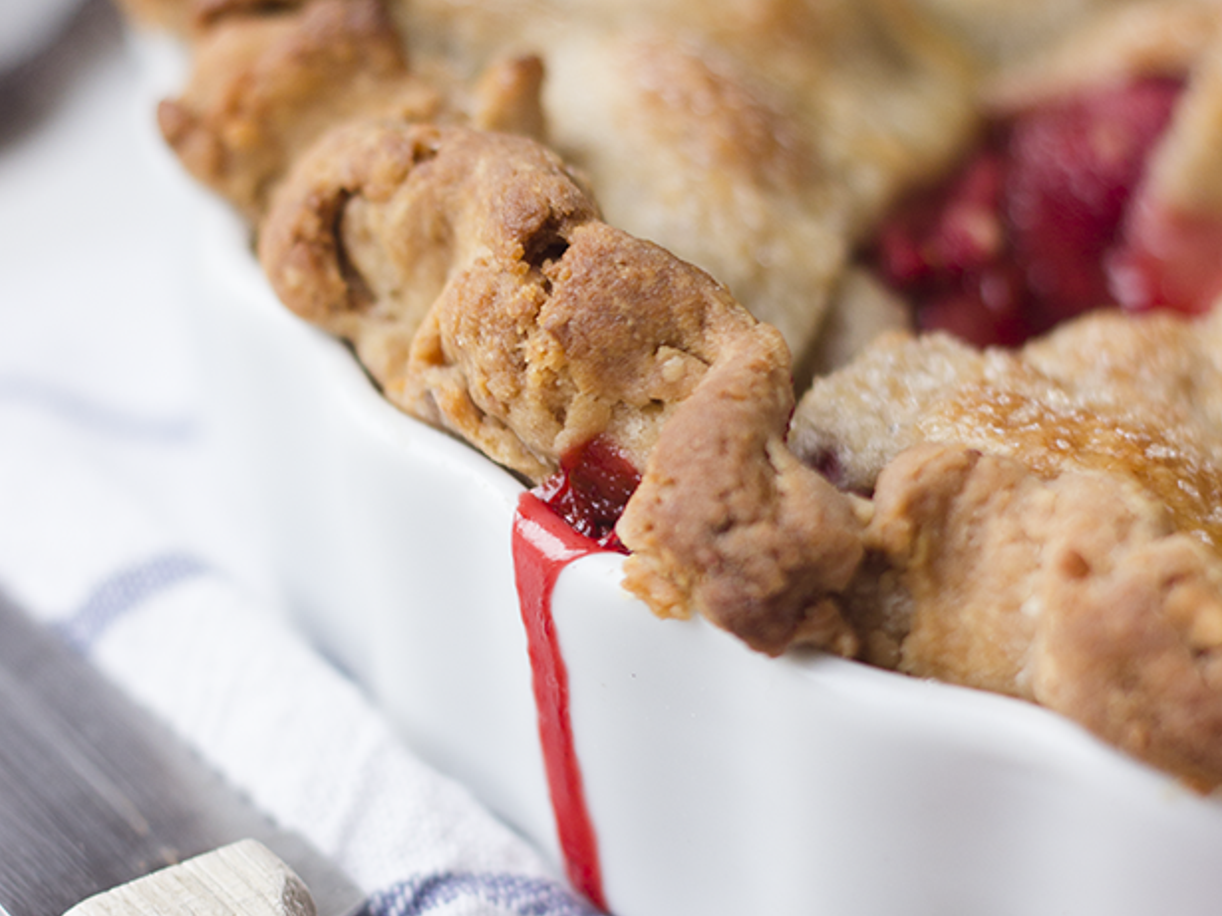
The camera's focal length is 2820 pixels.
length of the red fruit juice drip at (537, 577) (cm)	3.7
